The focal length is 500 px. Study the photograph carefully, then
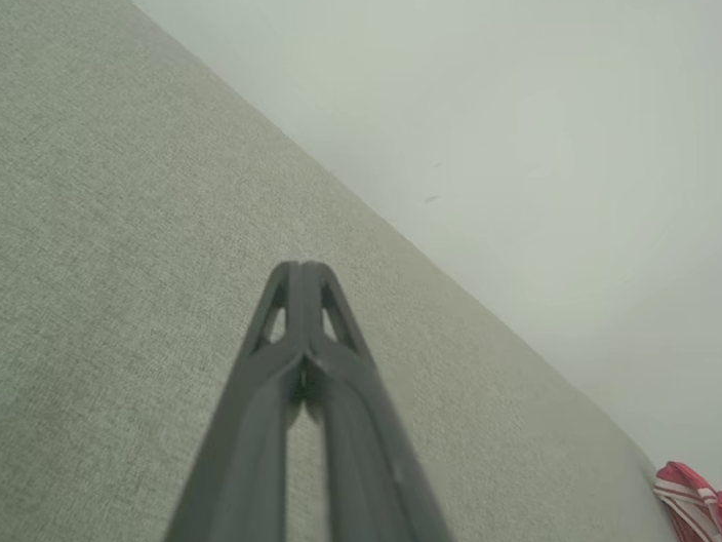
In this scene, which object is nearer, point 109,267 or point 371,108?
point 109,267

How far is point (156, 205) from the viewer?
0.25m

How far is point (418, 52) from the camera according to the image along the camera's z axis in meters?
0.57

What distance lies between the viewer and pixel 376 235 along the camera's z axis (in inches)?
18.44

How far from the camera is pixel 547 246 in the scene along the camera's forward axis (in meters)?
0.73

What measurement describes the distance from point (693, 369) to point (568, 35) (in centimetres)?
58.6

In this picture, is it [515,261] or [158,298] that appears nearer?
[158,298]

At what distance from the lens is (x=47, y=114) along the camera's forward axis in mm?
231

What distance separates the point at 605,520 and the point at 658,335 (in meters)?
0.45

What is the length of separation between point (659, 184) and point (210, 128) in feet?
1.90

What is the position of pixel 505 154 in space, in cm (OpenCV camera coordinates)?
(17.5, -14.5, 64.7)

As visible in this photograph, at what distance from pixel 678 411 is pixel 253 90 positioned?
2.843ft

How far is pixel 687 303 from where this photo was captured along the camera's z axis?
789 mm

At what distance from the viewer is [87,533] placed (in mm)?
147

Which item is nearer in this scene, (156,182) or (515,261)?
(156,182)

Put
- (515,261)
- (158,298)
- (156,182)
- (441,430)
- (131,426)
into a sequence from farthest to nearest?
1. (515,261)
2. (441,430)
3. (156,182)
4. (158,298)
5. (131,426)

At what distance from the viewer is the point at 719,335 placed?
82.4 cm

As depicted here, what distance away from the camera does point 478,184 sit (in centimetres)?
66.8

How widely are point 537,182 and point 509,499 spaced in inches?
17.21

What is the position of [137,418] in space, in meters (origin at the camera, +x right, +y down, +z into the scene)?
(-0.083, 0.055, 0.178)

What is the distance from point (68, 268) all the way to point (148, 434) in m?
0.07

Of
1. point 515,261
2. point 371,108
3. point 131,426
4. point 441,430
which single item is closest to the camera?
point 131,426

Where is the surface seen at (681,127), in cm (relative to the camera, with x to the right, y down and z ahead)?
(37.5, -17.0, 63.8)
